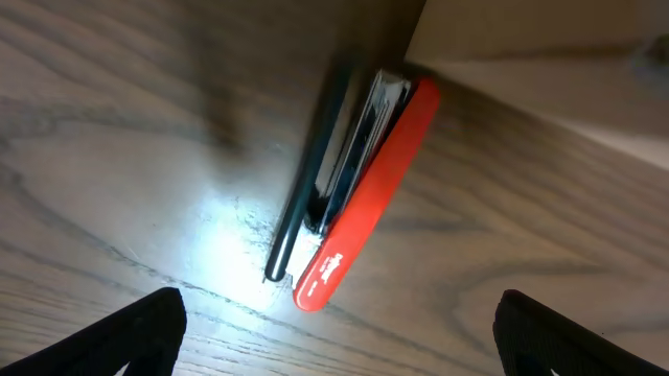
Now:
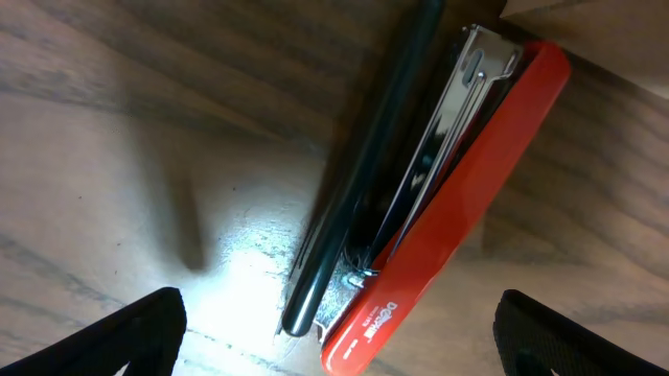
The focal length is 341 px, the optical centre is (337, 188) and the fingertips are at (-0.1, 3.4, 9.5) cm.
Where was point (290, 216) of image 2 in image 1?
[269, 201]
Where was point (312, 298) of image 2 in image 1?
[284, 253]
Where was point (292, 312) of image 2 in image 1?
[271, 264]
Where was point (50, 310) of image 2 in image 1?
[98, 275]
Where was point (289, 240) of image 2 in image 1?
[269, 218]
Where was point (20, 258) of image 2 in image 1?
[77, 236]
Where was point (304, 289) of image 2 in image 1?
[278, 247]
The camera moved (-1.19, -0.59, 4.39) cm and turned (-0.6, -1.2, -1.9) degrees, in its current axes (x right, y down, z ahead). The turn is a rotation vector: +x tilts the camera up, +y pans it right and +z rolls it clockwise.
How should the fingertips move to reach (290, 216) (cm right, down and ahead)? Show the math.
Match in image 1: (269, 201)
Lens distortion: small
With the camera's turn undone = (269, 201) rotated by (0.6, 1.2, 1.9) degrees = (276, 195)
Parallax in y = 195 - 216 = -21 px
Pixels from centre = 195 - 188 = 7 px
Depth = (focal length * move down - pixels from centre * move ahead) / parallax = (341 * (-0.59) - 7 * 4.39) / (-21) = (-201.19 - 30.73) / (-21) = -231.92 / (-21) = 11.0 cm
Right of the camera = (x - centre x) * depth / focal length = (290 - 337) * 11.0 / 341 = -1.5 cm
Down from the camera = (y - centre y) * depth / focal length = (216 - 188) * 11.0 / 341 = 0.9 cm
From the fingertips = (right, down, depth) - fingertips = (-1.5, 0.9, 11.0) - (-0.1, 3.4, 9.5) = (-1.4, -2.5, 1.5) cm
Is that point where the fingertips would close? no
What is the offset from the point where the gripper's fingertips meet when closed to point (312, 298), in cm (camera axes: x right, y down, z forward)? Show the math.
Match in image 1: (284, 253)
Lens distortion: small
With the camera's turn undone = (284, 253) rotated by (0.6, 1.2, 1.9) degrees = (289, 247)
Parallax in y = 247 - 298 = -51 px
Pixels from centre = 247 - 188 = 59 px
Depth = (focal length * move down - pixels from centre * move ahead) / parallax = (341 * (-0.59) - 59 * 4.39) / (-51) = (-201.19 - 259.01) / (-51) = -460.2 / (-51) = 9.0 cm
Right of the camera = (x - centre x) * depth / focal length = (312 - 337) * 9.0 / 341 = -0.7 cm
Down from the camera = (y - centre y) * depth / focal length = (298 - 188) * 9.0 / 341 = 2.9 cm
From the fingertips = (right, down, depth) - fingertips = (-0.7, 2.9, 9.0) - (-0.1, 3.4, 9.5) = (-0.6, -0.5, -0.5) cm
Is that point where the fingertips would close? yes
